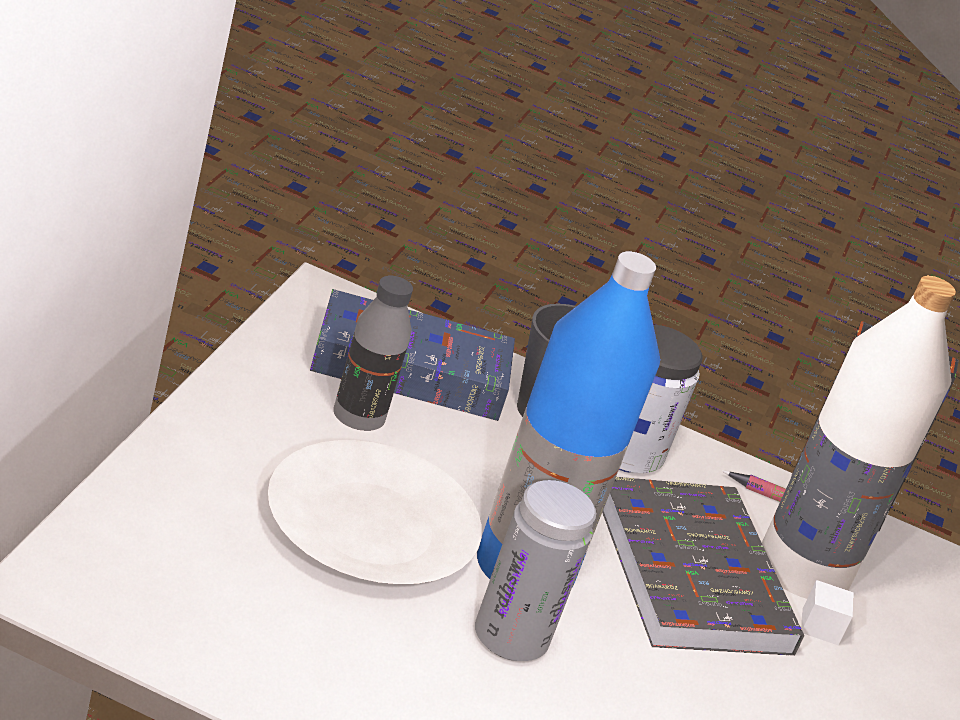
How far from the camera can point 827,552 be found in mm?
1633

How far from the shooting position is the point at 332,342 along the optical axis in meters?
1.73

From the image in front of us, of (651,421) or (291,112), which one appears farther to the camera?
(291,112)

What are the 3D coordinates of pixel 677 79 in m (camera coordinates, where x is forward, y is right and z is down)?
(4.949, 0.522, -0.742)

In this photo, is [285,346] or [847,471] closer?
[847,471]

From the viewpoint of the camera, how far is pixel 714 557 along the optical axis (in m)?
1.63

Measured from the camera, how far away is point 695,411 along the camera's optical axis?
3.65 m

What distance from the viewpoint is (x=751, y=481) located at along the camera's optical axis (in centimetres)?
176.9

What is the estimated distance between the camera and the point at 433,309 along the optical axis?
12.136 ft

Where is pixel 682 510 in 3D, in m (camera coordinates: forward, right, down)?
(1.679, 0.182, 0.135)

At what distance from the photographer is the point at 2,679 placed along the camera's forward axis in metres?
1.98

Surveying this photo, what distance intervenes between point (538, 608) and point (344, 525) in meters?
0.20

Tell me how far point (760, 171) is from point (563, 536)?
10.882ft

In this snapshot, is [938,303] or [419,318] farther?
[419,318]

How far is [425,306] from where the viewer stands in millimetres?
3700

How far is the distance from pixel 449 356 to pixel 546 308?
102 millimetres

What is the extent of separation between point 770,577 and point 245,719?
506 millimetres
